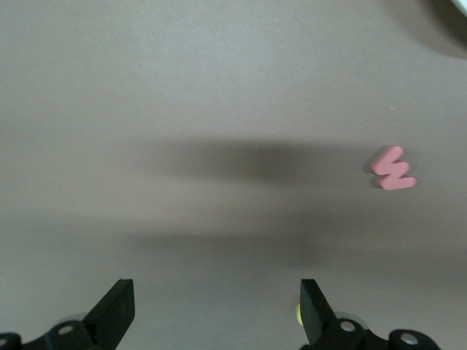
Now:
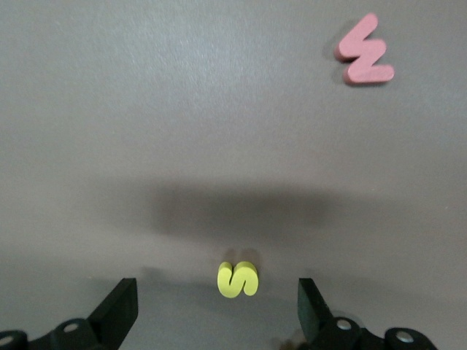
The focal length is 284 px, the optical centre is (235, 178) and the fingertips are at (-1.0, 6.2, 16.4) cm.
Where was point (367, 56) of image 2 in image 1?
[395, 173]
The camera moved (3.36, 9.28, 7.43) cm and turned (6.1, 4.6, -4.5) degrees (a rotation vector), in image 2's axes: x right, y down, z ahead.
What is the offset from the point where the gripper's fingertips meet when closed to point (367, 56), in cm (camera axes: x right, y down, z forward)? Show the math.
Same point in image 1: (395, 173)
Lens distortion: small
Corrected for the turn = (395, 173) rotated by (-6.1, -4.6, 4.5) degrees = (366, 214)
Parallax in y = 214 − 56 = 158 px
Pixels from centre = 214 − 178 = 36 px
Depth = (focal length × move down − pixels from centre × move ahead) / parallax = (284 × 9.28 − 36 × 7.43) / 158 = (2635.52 − 267.48) / 158 = 2368.04 / 158 = 15.0 cm
Right of the camera = (x − centre x) × depth / focal length = (367 − 235) × 15.0 / 284 = 7.0 cm
Down from the camera = (y − centre y) × depth / focal length = (56 − 178) × 15.0 / 284 = -6.4 cm
From the fingertips = (right, down, depth) − fingertips = (7.0, -6.4, 15.0) − (-1.0, 6.2, 16.4) = (8.0, -12.6, -1.4) cm
Between the fingers? no
